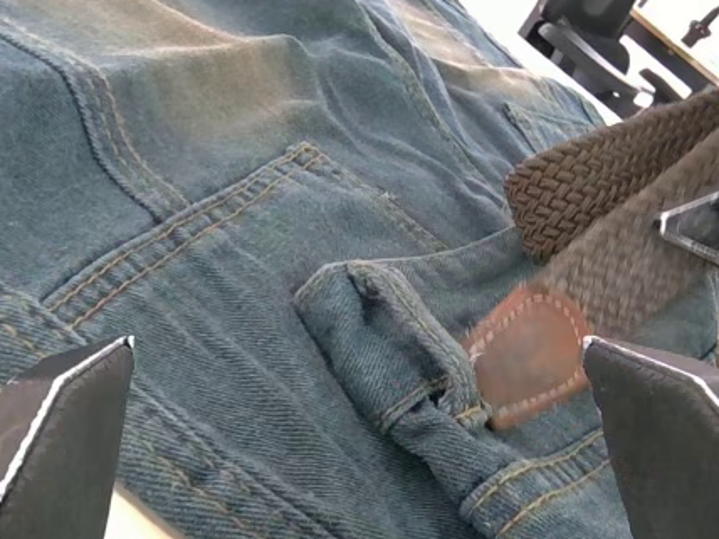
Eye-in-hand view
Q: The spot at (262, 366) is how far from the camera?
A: 0.15 metres
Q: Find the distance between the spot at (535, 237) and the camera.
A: 0.25 metres
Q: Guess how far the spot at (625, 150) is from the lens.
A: 0.23 metres
